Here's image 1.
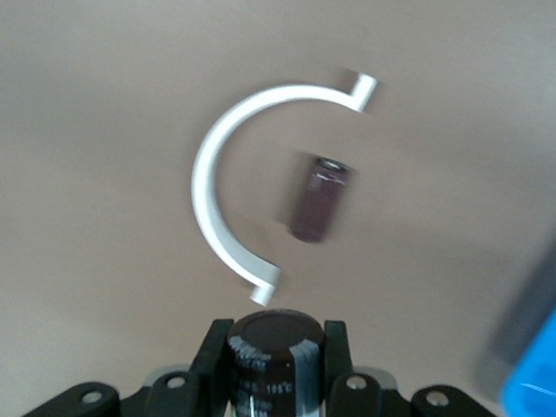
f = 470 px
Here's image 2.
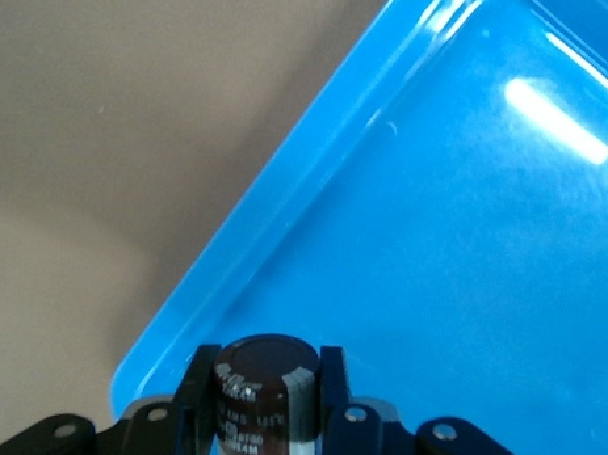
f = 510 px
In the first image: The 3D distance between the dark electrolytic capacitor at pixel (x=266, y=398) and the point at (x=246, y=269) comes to 0.235 metres.
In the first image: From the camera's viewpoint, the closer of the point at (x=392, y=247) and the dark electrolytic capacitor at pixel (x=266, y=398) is the dark electrolytic capacitor at pixel (x=266, y=398).
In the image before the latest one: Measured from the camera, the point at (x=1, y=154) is 0.386 metres away.
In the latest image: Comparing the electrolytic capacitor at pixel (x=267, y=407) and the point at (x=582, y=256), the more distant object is the point at (x=582, y=256).
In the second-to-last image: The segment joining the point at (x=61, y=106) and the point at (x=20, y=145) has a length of 0.050 metres.
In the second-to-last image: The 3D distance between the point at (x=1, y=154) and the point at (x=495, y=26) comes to 0.393 metres.
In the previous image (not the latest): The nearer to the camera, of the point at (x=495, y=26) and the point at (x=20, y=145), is the point at (x=495, y=26).
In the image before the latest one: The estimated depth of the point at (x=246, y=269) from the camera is 0.373 metres.
